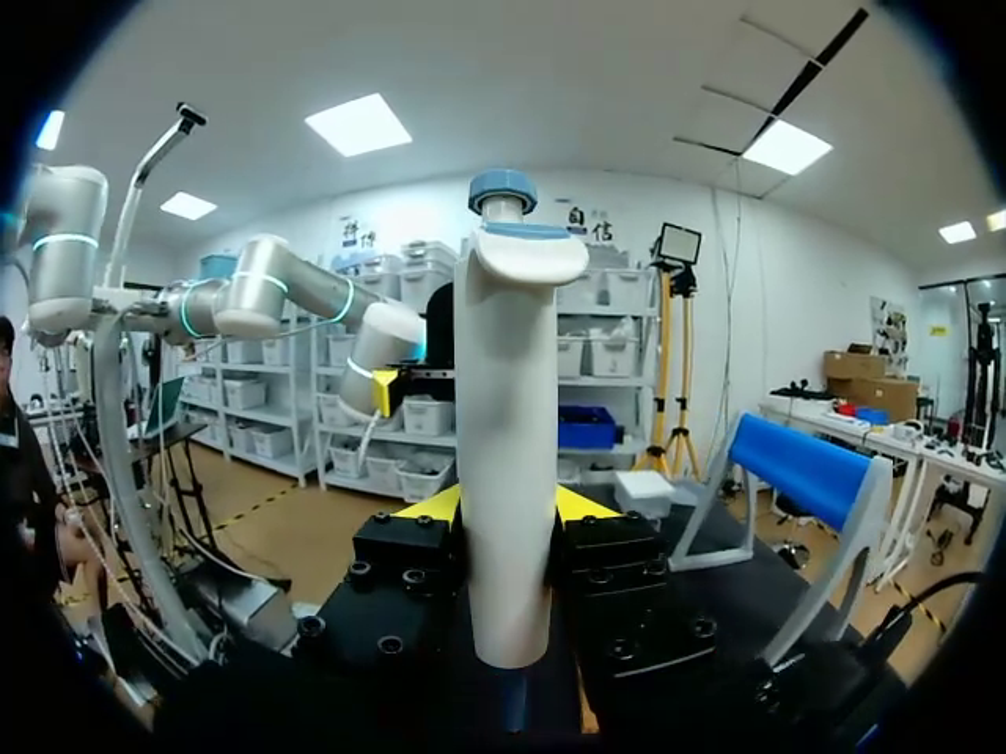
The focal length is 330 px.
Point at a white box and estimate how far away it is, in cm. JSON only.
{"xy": [571, 346], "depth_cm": 184.6}
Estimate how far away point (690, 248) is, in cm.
161.9
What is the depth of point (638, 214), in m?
2.337
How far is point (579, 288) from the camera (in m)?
1.934
